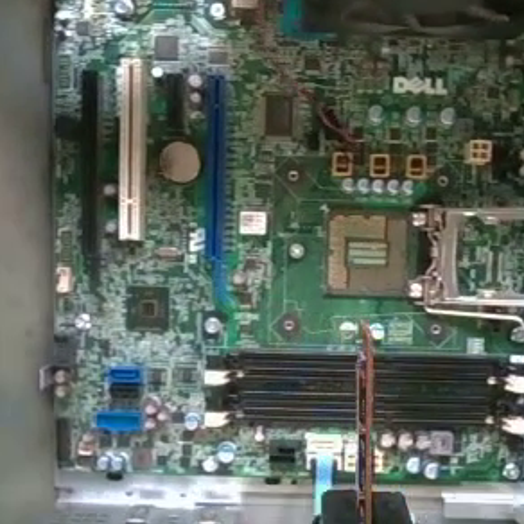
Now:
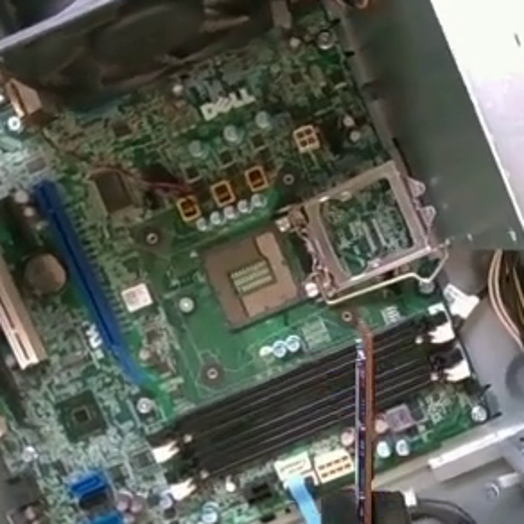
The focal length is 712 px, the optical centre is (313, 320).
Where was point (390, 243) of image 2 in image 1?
[505, 281]
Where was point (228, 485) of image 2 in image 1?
[258, 434]
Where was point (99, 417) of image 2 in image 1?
[165, 317]
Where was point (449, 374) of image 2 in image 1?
[506, 423]
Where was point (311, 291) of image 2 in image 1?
[414, 291]
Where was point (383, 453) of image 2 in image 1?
[411, 468]
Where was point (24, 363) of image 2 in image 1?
[123, 235]
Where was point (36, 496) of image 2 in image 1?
[71, 363]
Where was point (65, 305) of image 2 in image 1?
[182, 199]
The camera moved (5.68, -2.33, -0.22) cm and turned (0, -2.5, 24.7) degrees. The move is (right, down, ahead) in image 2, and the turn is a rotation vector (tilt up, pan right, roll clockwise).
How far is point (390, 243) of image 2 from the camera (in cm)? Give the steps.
Match in image 1: (505, 281)
Lens distortion: small
Corrected for the turn = (505, 281) rotated by (0, 2.5, -24.7) degrees = (503, 196)
Parallax in x = 503 − 390 = 113 px
Pixels from centre = 503 − 313 = 190 px
Depth = (focal length × move right − pixels from centre × move ahead) ÷ parallax = (712 × 5.68 − 190 × (-0.22)) ÷ 113 = (4044.16 − (-41.8)) ÷ 113 = 4085.96 ÷ 113 = 36.2 cm
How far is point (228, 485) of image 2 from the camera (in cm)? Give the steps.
Match in image 1: (258, 434)
Lens distortion: small
Corrected for the turn = (258, 434) rotated by (0, 2.5, -24.7) degrees = (341, 440)
Parallax in x = 341 − 228 = 113 px
Pixels from centre = 341 − 313 = 28 px
Depth = (focal length × move right − pixels from centre × move ahead) ÷ parallax = (712 × 5.68 − 28 × (-0.22)) ÷ 113 = (4044.16 − (-6.16)) ÷ 113 = 4050.32 ÷ 113 = 35.8 cm
